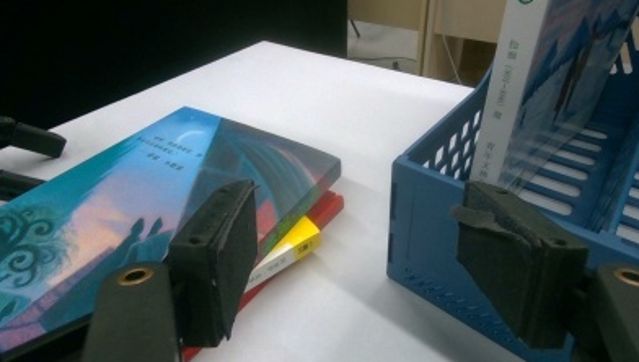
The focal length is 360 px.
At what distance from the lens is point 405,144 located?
0.33m

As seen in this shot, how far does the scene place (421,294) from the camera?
0.666 ft

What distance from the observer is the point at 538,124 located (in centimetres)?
21.5

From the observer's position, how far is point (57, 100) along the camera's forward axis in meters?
1.01

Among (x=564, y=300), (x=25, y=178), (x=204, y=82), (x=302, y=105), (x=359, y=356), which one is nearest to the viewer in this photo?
(x=564, y=300)

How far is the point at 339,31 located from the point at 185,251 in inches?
55.64

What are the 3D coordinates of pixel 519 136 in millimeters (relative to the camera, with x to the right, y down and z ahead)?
(111, -25, 194)

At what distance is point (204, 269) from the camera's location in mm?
66

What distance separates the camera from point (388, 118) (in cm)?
36.8

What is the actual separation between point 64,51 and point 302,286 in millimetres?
1120

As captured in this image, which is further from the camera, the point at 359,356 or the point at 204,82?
the point at 204,82

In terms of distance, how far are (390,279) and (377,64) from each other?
6.402 ft

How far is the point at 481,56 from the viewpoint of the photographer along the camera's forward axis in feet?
5.61

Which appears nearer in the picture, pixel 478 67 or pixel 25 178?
pixel 25 178

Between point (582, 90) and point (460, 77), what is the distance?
1712 millimetres

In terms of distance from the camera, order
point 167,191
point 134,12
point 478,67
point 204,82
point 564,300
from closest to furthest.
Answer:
point 564,300 < point 167,191 < point 204,82 < point 134,12 < point 478,67

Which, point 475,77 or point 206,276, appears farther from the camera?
point 475,77

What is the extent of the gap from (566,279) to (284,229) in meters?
0.16

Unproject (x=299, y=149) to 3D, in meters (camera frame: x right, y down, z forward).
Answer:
(-0.015, -0.023, 0.259)

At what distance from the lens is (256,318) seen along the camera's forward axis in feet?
0.67

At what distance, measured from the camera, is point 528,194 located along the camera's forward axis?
26.1 centimetres

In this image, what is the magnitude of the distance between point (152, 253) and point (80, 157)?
0.23 metres

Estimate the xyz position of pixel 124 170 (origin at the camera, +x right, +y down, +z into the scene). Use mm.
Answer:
(-139, -8, 254)
